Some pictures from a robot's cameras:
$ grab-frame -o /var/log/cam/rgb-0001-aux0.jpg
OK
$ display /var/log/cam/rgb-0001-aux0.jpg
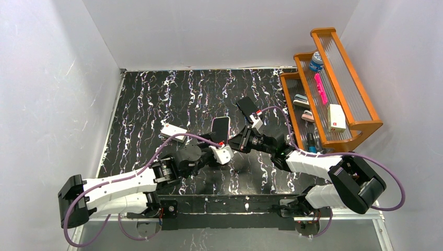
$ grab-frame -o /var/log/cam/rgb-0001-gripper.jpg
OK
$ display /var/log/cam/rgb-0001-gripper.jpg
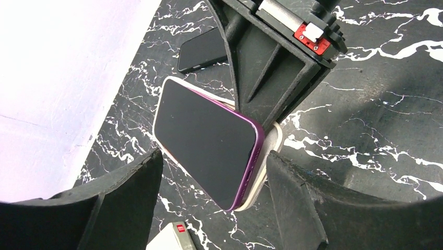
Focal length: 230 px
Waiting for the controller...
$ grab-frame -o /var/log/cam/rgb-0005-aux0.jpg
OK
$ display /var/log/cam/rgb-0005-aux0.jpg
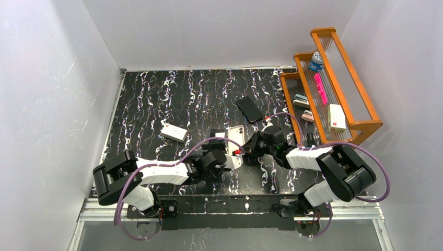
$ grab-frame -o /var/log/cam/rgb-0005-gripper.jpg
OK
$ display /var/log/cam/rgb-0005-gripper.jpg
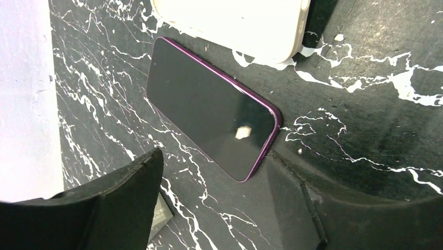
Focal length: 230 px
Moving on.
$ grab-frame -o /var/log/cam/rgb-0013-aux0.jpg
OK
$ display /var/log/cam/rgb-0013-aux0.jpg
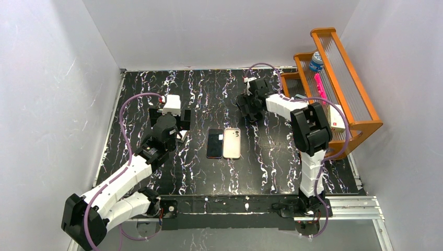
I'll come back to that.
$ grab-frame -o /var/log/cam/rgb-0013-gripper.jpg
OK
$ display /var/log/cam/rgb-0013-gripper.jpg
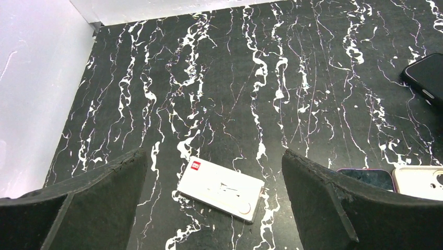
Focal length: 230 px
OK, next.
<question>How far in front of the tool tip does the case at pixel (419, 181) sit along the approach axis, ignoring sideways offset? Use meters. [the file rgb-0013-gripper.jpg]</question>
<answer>0.051 m</answer>
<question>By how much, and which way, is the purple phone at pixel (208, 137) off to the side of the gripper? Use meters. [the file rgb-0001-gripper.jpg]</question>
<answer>0.005 m to the left</answer>
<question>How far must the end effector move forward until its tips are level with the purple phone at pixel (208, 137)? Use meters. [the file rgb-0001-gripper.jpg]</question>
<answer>0.029 m</answer>
